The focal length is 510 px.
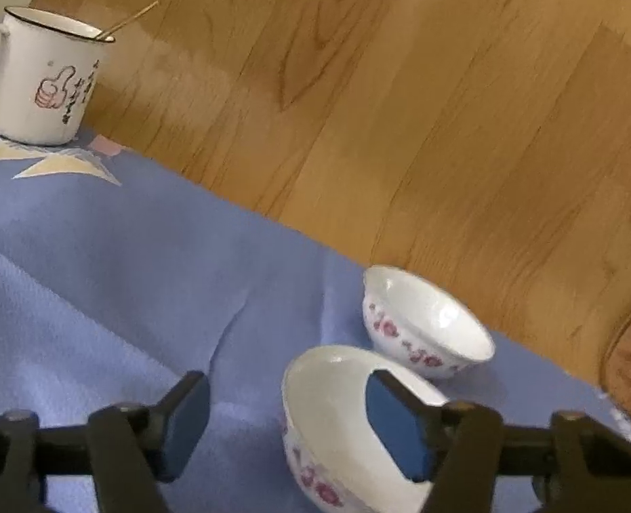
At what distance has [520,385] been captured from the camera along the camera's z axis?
0.361 metres

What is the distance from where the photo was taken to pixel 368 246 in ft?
1.476

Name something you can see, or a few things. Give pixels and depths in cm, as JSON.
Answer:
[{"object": "white mug", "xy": [31, 77], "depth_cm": 28.5}]

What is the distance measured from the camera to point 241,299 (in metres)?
0.276

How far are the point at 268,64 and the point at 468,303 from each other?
0.961 feet

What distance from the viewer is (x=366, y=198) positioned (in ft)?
1.518

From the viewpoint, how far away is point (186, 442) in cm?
10.2

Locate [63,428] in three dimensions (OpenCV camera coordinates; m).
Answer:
(-0.049, 0.034, 0.086)

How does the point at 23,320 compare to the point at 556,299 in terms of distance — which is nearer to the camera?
the point at 23,320

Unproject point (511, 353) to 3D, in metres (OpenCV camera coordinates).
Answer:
(0.172, 0.084, 0.413)

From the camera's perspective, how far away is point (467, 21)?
0.401 meters

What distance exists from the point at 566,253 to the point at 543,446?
45.7cm

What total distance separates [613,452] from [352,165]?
0.400 m

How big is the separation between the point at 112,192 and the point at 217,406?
161 mm

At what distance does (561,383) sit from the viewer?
410 millimetres

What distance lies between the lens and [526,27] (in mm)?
397

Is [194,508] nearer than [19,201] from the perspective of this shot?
Yes

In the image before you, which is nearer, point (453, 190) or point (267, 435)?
point (267, 435)
